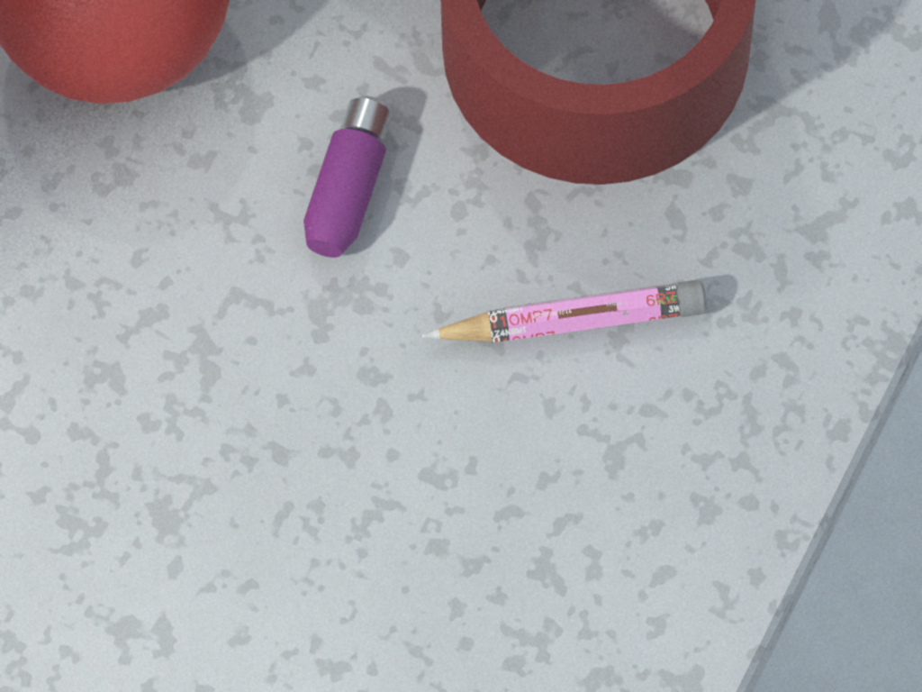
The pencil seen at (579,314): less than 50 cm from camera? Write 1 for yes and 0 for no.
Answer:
0
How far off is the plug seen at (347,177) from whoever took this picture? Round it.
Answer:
~121 cm.
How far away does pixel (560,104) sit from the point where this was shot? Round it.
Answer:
~118 cm.
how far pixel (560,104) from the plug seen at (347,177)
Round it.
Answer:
~7 cm.
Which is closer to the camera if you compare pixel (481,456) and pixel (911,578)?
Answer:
Pixel (481,456).
